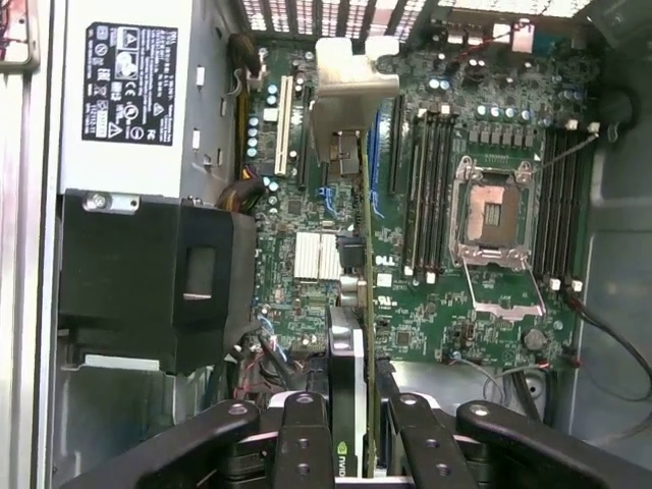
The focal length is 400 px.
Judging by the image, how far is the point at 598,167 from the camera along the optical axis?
0.366 metres

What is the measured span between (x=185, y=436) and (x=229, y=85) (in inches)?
11.45

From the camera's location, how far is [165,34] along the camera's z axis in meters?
0.216

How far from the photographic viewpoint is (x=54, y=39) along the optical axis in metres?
0.212

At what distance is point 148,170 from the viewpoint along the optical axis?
0.219 m

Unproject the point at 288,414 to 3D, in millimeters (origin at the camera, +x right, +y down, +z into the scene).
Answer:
(-9, 41, 99)

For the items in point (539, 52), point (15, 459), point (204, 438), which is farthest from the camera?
point (539, 52)

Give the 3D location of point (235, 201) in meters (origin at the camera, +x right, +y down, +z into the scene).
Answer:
(-0.065, -0.035, 0.295)

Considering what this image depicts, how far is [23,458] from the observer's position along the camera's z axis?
8.94 inches

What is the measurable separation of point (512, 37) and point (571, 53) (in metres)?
0.068

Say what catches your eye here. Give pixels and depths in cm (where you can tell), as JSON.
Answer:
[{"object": "gpu", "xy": [347, 337], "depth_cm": 13.8}, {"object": "board", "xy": [478, 295]}]

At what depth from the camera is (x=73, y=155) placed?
0.715 feet

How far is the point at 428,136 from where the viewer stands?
0.360m

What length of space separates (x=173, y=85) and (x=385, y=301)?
24.8cm

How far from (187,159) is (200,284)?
0.074 metres

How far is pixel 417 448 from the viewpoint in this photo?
0.267 ft

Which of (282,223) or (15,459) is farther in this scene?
(282,223)

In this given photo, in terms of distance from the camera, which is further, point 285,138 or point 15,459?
point 285,138
